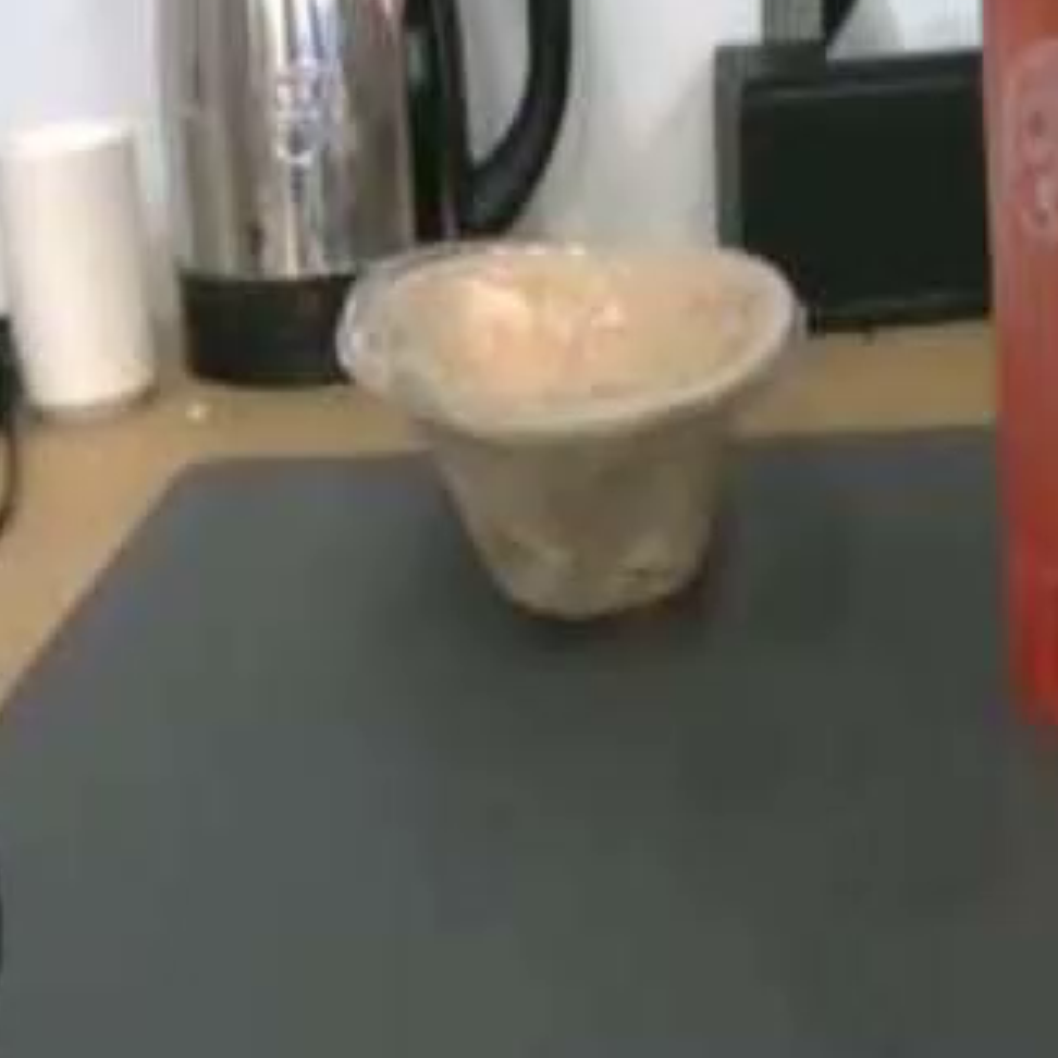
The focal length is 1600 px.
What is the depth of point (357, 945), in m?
0.352
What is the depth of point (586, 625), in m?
0.489
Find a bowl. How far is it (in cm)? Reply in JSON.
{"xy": [550, 471], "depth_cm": 45.2}
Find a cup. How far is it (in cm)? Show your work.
Pixel: (60, 177)
Edges: (5, 275), (145, 261)
Size in the image = √((145 − 5)² + (275 − 261)²) = 141 px
Actual size ≈ 6.3 cm
Distance = focal length × actual size / size in the image = 1600 × 6.3 / 141 = 71.5 cm
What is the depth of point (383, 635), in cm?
49.7
